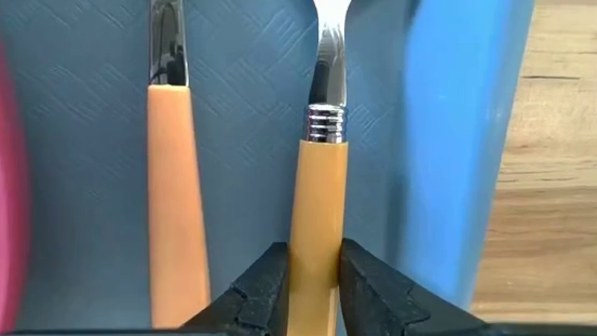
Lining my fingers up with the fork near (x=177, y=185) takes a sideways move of 3.9 cm to the left.
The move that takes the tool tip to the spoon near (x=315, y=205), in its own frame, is 0.2 cm to the left, 2.0 cm up and 0.8 cm back.
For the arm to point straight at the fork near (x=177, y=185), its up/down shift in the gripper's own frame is 2.5 cm up.
